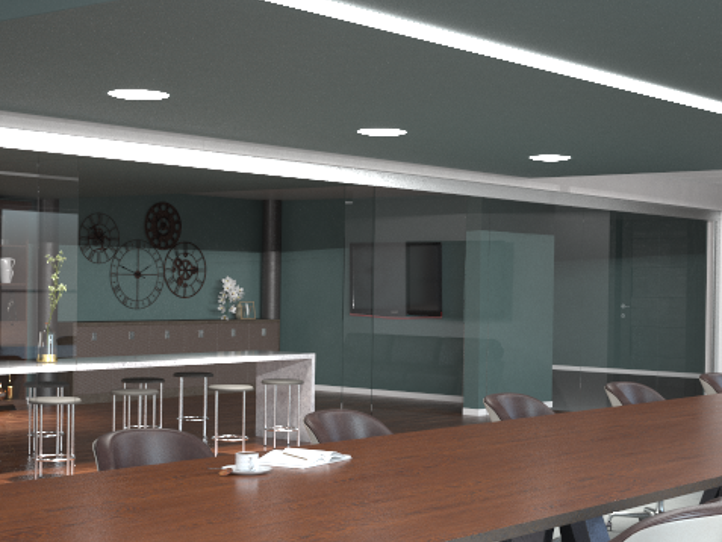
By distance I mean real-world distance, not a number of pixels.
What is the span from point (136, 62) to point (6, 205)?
1.90 meters

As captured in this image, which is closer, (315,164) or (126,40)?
(126,40)

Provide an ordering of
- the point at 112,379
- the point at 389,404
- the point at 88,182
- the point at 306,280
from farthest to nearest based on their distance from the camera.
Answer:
1. the point at 306,280
2. the point at 112,379
3. the point at 88,182
4. the point at 389,404

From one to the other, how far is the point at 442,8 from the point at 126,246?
11.1 m

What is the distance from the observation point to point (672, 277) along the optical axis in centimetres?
1160

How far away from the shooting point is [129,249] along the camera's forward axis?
1451 cm

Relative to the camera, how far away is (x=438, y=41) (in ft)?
13.7

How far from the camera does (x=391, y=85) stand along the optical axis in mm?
5226

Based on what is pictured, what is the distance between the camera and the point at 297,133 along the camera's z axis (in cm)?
701

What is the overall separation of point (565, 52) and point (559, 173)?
4803mm

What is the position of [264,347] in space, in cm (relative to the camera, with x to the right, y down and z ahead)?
(-111, 88, 1551)

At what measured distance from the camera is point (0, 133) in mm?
6382

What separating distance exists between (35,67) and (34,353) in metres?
2.00

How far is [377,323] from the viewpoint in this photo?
853 centimetres

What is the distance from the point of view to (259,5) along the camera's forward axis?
3758mm

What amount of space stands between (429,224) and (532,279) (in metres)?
1.31

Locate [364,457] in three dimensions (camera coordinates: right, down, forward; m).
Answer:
(0.01, 0.60, 4.27)

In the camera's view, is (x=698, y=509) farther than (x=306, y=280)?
No

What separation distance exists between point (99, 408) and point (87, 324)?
91cm

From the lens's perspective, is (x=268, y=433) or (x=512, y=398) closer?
(x=512, y=398)

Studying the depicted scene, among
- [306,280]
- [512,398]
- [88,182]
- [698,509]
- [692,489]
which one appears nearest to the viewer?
[698,509]

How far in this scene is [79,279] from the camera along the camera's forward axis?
1401 centimetres

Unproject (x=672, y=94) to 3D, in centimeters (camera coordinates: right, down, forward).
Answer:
(122, -69, 521)
